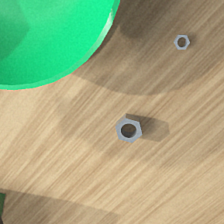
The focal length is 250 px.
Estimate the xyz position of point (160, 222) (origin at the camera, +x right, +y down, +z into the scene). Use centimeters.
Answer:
(4.9, 11.2, 24.1)

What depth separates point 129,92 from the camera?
195mm

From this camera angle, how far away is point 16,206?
0.816 feet

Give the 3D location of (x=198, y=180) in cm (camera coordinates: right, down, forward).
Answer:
(8.0, 6.3, 21.8)

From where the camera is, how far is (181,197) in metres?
0.227

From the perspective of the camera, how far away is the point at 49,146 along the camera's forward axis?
22.0cm

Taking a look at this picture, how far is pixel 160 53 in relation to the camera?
182 millimetres

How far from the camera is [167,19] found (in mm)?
173

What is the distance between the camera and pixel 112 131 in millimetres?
209

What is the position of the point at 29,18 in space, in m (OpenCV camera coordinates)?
(-0.053, -0.061, 0.181)

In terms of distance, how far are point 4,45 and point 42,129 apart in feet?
0.226

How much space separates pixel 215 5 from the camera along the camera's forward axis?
166mm

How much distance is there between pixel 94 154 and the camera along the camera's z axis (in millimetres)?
218
